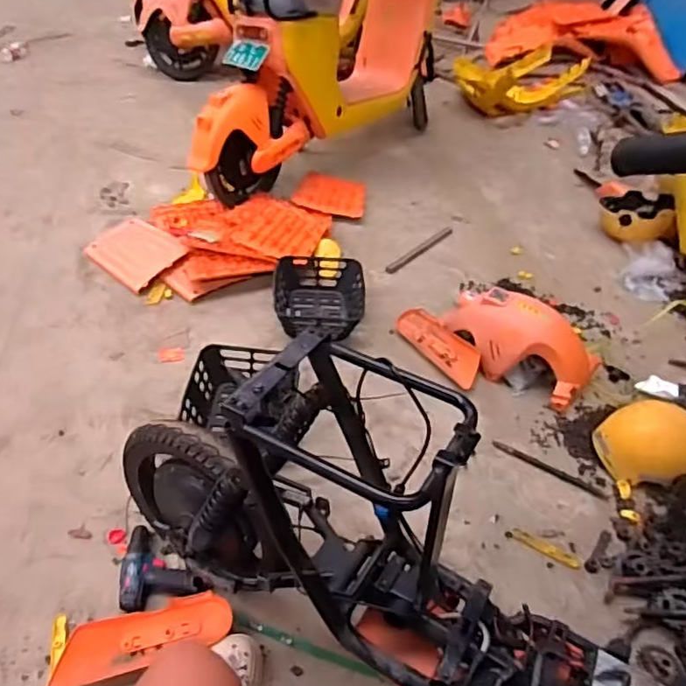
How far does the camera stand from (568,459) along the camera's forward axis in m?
1.685

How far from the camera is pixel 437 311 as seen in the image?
2.175 metres

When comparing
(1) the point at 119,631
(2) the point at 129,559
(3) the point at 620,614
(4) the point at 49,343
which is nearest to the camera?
(1) the point at 119,631

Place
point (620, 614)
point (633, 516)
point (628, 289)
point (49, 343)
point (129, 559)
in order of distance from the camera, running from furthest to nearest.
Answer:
point (628, 289), point (49, 343), point (633, 516), point (620, 614), point (129, 559)

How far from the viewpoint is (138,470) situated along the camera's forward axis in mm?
1126

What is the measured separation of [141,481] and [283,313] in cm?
94.3

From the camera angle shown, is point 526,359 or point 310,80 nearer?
point 526,359

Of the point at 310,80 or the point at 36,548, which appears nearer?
the point at 36,548

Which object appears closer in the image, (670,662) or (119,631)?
(119,631)

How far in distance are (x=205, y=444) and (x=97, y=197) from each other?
6.805 feet

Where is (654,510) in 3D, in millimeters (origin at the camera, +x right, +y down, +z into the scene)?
(815, 448, 1585)

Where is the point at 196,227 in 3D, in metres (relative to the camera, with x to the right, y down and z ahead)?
(-0.585, -0.451, 2.346)

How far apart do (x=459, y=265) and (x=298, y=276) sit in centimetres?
67.0

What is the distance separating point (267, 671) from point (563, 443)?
3.545 ft

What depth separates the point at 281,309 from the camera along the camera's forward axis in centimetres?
198.6

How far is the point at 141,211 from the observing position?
8.549ft

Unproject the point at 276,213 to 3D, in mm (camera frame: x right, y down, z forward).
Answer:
(-279, -522, 2475)

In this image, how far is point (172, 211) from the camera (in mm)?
2550

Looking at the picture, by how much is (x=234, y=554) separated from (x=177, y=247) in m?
1.434

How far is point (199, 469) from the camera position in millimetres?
982

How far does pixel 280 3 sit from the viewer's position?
2.261m

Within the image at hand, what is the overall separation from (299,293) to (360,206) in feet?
2.275

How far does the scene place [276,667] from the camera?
1.071 m
